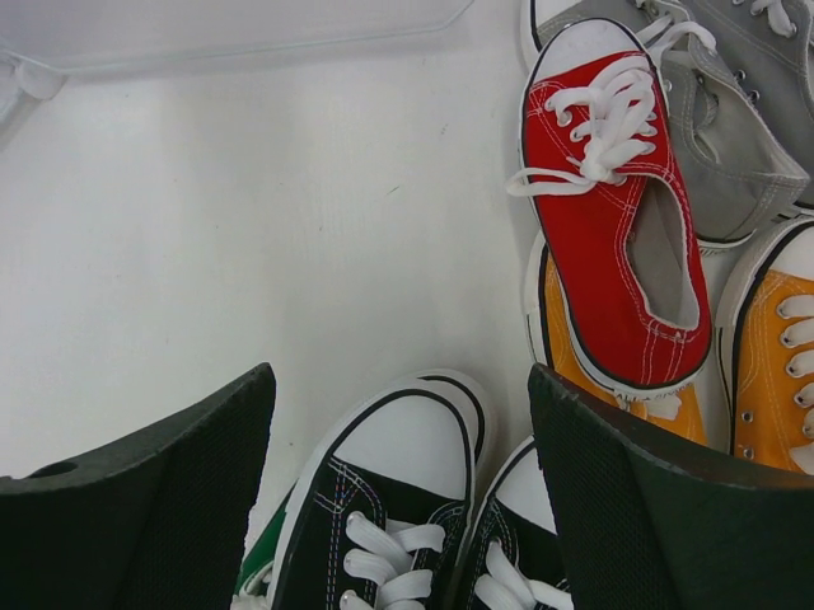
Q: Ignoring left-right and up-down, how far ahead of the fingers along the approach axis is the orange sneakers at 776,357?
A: 7.3cm.
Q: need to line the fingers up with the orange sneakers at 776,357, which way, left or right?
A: Right.
